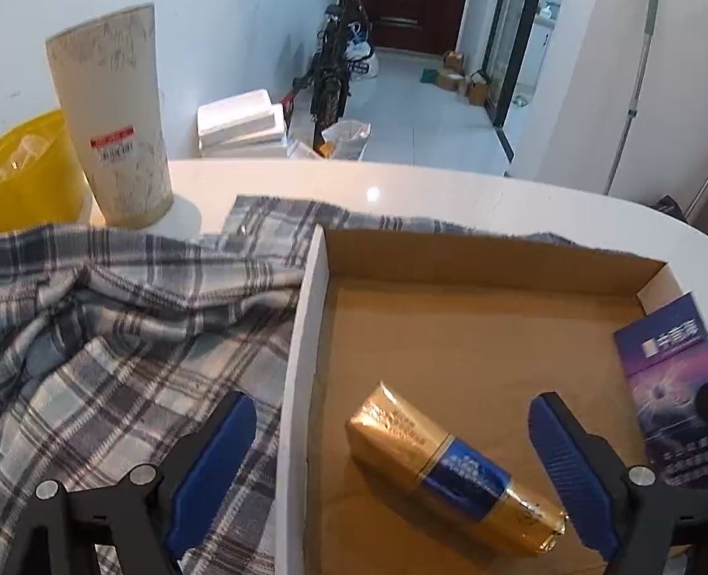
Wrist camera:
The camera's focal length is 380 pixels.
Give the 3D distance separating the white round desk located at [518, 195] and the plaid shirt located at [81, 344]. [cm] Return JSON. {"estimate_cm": 37.4}
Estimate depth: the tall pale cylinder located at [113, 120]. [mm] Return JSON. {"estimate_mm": 203}
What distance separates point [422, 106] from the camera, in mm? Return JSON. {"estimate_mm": 2346}
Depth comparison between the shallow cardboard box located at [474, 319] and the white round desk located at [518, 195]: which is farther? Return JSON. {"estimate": "white round desk"}
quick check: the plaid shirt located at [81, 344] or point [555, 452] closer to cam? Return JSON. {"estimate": "point [555, 452]"}
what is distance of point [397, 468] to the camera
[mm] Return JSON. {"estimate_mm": 126}
